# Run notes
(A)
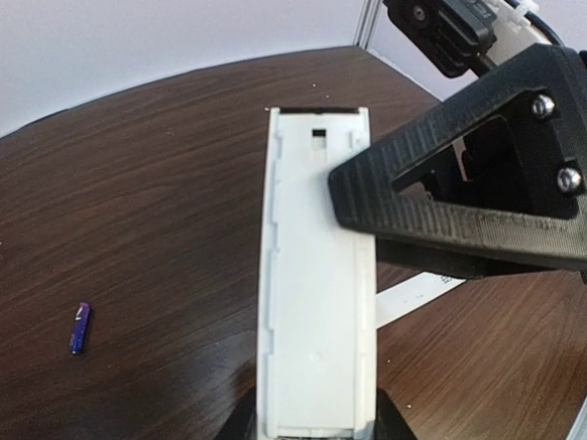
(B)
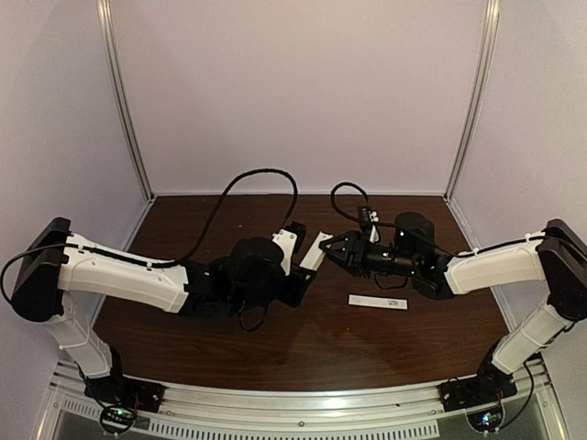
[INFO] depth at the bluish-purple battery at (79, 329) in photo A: 228 millimeters.
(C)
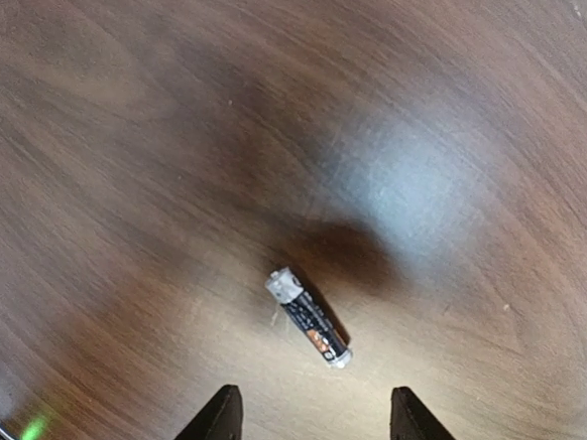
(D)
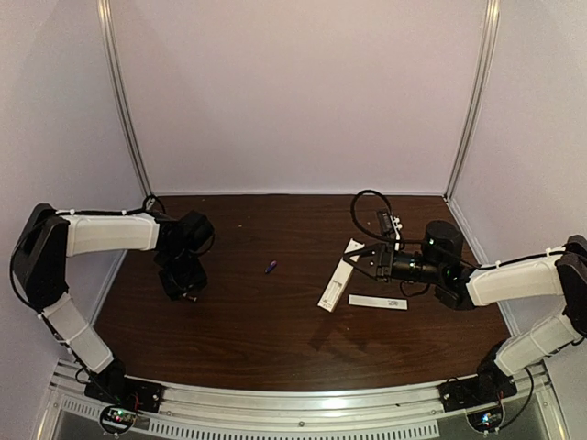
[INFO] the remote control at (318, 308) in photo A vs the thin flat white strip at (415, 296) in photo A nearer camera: The remote control.
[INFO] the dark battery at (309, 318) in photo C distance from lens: 112 millimeters.
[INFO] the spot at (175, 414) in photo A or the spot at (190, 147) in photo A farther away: The spot at (190, 147) in photo A.
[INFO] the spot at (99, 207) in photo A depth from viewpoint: 315 millimeters.
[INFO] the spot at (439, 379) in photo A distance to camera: 248 millimeters.
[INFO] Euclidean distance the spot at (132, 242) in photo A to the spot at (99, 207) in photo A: 63 millimeters.
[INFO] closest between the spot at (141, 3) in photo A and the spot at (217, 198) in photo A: The spot at (217, 198) in photo A.
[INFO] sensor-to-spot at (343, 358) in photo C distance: 115 millimeters.
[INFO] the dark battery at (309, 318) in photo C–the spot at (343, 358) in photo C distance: 21 millimeters.
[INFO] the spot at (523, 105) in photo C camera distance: 102 millimeters.
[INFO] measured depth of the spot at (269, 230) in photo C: 117 millimeters.
